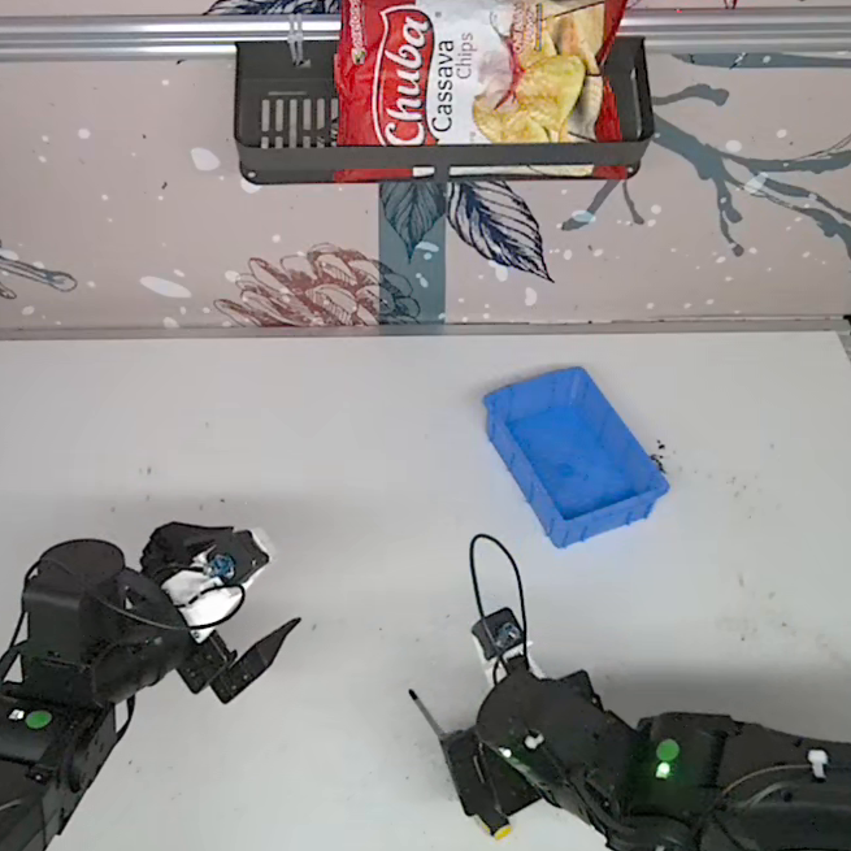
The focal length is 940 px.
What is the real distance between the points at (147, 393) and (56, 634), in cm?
62.7
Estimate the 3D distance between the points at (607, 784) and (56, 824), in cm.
34.8
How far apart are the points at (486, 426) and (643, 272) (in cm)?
31.6
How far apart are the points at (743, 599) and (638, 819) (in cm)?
46.1
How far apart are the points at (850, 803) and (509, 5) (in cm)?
69.4
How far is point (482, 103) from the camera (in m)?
0.893
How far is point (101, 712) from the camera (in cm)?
62.3
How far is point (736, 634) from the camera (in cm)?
96.0
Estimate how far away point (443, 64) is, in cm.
88.6
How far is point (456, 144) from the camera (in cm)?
90.3
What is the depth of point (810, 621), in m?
0.975
